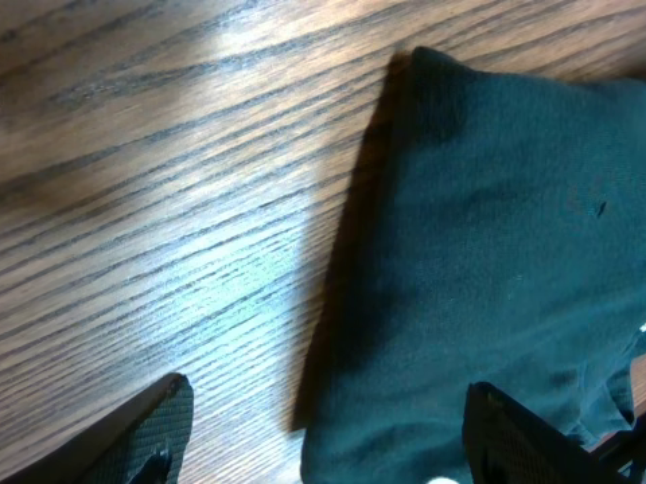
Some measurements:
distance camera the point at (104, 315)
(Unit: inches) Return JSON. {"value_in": 4.9}
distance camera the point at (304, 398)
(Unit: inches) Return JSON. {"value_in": 6.9}
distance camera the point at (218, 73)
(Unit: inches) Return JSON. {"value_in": 4.2}
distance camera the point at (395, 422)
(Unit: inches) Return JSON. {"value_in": 6.7}
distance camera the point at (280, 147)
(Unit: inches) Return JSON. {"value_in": 4.8}
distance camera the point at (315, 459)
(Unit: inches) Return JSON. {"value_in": 7.0}
